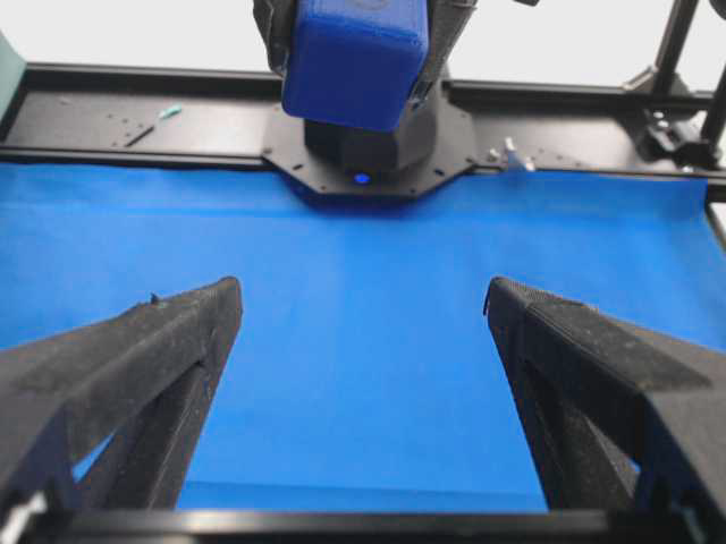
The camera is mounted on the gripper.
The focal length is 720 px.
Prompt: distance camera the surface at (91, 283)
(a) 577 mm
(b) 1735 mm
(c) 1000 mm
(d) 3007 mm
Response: a

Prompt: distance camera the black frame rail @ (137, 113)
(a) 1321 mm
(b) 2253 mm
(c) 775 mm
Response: c

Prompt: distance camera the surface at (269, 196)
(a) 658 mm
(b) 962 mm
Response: a

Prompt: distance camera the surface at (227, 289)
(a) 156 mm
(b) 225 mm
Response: a

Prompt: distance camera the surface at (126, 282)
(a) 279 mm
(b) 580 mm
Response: b

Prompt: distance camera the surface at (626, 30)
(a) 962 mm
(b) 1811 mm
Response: a

